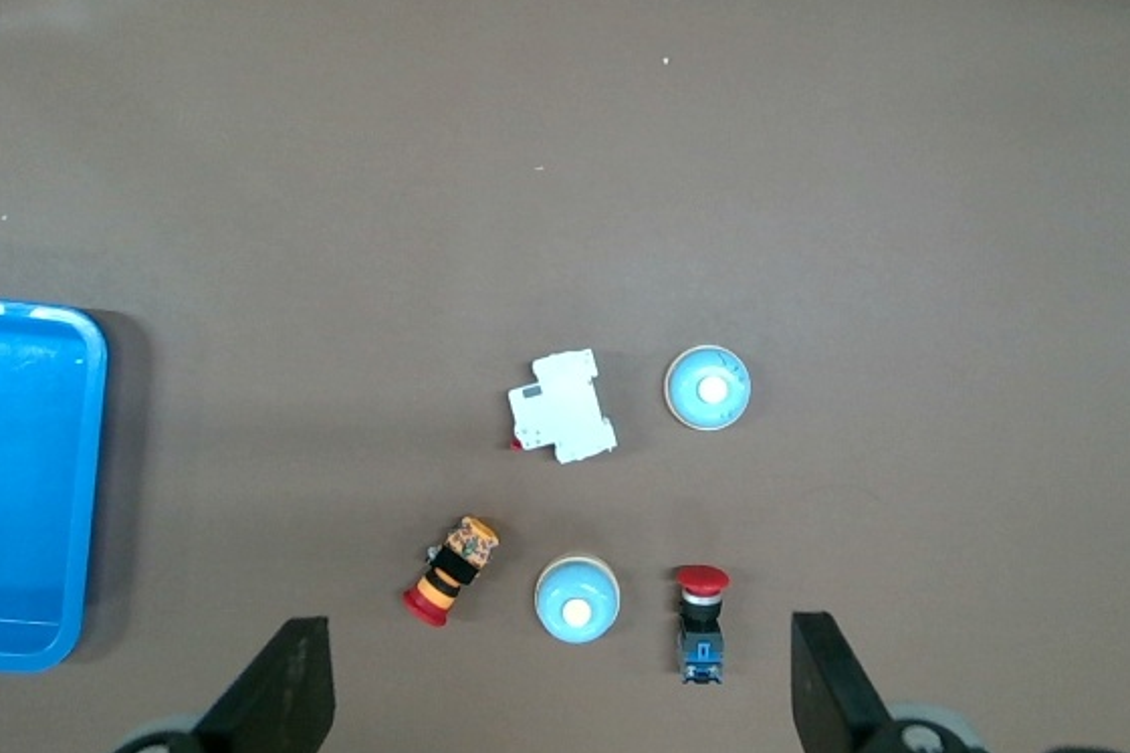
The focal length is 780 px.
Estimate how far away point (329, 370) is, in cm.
58.9
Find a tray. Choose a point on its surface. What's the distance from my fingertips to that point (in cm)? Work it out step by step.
Where the fingertips would meet: pixel (560, 628), depth ≈ 16.4 cm
Tray: pixel (31, 356), depth ≈ 58.1 cm
Forward = object depth - fingertip depth = 58.1 - 16.4 = 41.7 cm
Right of the fingertips ≈ -42.5 cm
Down from the fingertips ≈ -5.1 cm
Distance = √(forward² + right² + down²) = √(41.7² + (-42.5)² + (-5.1)²) = 59.8 cm
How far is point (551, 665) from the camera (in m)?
0.594
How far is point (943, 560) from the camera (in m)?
0.601
